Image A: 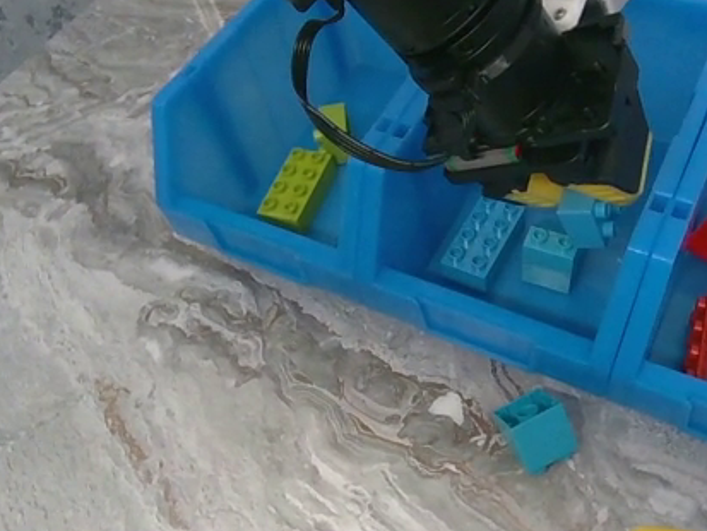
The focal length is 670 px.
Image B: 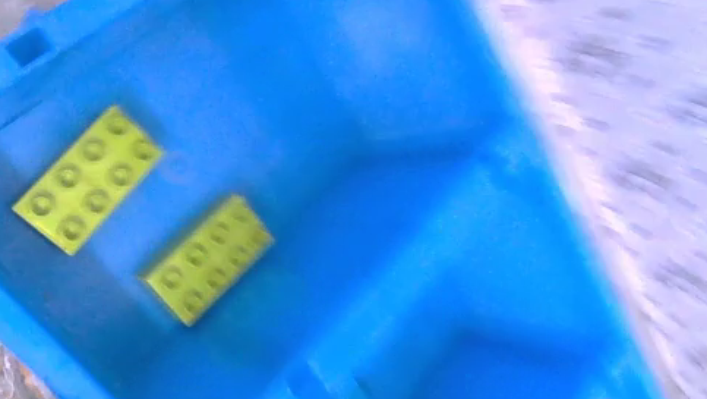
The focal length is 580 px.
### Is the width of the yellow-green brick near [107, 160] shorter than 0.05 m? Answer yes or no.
Yes

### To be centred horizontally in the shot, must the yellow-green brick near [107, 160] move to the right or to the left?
Right

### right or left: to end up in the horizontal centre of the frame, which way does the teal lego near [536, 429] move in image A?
Left

